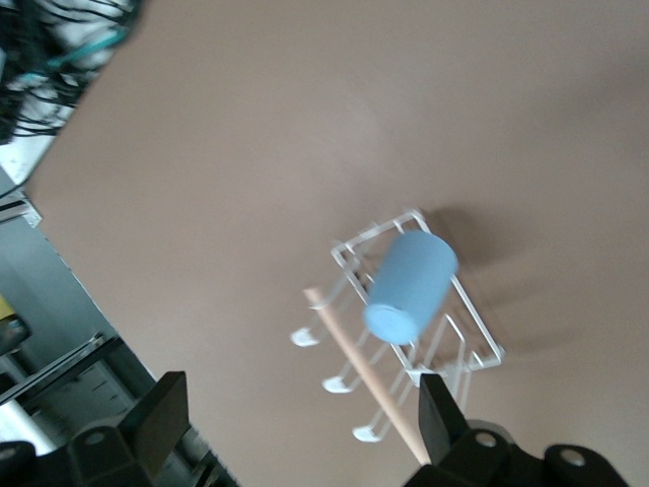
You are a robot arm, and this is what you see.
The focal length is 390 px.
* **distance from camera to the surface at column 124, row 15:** 20.8 in
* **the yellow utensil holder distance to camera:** no yellow utensil holder visible
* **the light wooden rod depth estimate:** 15.1 in
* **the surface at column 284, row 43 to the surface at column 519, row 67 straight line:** 10.2 in
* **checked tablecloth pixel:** checked tablecloth not visible
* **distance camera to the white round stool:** not in view
